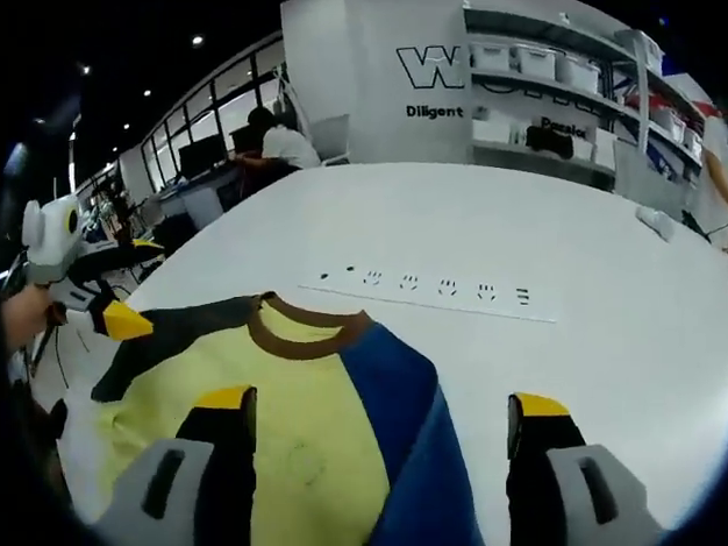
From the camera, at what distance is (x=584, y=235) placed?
292 mm

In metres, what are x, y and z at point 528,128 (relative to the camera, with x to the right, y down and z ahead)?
(1.141, -1.042, 1.218)

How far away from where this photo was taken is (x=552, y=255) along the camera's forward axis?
0.265 meters

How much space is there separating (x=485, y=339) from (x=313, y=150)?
1944mm

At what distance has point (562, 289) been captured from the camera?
0.214 meters

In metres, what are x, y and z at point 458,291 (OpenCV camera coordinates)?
(0.099, 0.019, 0.243)

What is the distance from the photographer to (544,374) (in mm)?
147

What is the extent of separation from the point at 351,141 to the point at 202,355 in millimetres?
2500

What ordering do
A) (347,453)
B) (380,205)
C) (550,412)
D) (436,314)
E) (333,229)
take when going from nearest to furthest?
(550,412)
(347,453)
(436,314)
(333,229)
(380,205)

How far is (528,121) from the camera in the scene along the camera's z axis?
152.5 cm

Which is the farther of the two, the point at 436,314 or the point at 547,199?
the point at 547,199

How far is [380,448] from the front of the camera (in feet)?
0.416

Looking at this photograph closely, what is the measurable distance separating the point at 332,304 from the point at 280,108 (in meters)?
2.383

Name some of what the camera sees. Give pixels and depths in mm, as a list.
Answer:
- black sleeve [176, 328]: 253 mm
- blue sleeve [397, 381]: 169 mm
- shirt [286, 398]: 168 mm

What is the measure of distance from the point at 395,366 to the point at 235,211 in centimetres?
64.7

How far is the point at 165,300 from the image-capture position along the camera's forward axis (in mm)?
320

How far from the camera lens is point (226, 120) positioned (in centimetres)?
289.6

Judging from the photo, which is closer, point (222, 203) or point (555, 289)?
point (555, 289)
